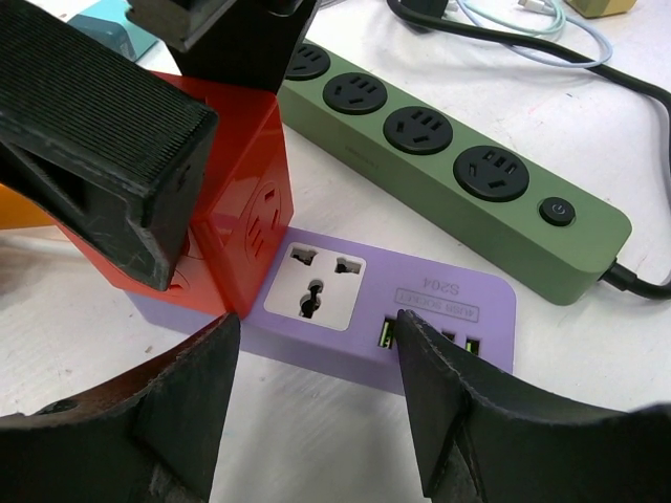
Q1. If the robot picked up the purple power strip, which horizontal direction would it need to carry it to reach the red cube socket?
A1. Left

Q2. Up or down in the image: which way must the purple power strip move to reach the red cube socket?
A2. Up

